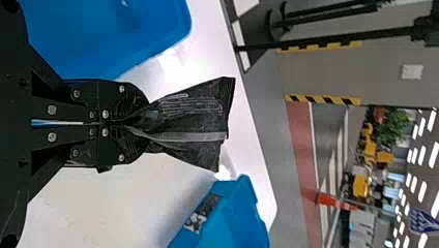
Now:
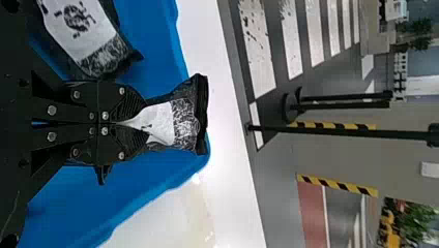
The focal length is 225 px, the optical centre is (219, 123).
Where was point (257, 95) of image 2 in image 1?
[239, 12]
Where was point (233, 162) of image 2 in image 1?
[219, 53]
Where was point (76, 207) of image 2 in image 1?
[60, 72]
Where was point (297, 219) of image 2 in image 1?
[287, 136]
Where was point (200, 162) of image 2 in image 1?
[182, 30]
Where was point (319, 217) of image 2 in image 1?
[307, 136]
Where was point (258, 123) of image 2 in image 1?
[243, 43]
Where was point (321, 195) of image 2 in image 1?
[308, 113]
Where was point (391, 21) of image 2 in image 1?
out of view
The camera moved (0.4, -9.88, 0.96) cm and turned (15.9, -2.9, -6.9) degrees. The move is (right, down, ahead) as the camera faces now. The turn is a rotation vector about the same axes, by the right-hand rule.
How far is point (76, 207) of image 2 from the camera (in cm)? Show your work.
Match in image 1: (60, 72)
Lens distortion: small
With the camera's turn undone = (60, 72) rotated by (-15.9, 2.9, 6.9) degrees = (84, 119)
Disparity in y = 119 − 207 = -88 px
Pixels from centre = 119 − 123 = -4 px
Depth = (focal length × move down − pixels from centre × move ahead) ÷ disparity = (225 × (-9.88) − (-4) × 0.96) ÷ (-88) = (-2223 − (-3.84)) ÷ (-88) = -2219.16 ÷ (-88) = 25.2 cm
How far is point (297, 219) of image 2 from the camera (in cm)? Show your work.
Match in image 1: (287, 136)
Lens distortion: small
With the camera's turn undone = (287, 136) rotated by (-15.9, 2.9, 6.9) degrees = (298, 212)
Disparity in y = 212 − 219 = -7 px, too small to triangulate
Depth ≈ 277.6 cm
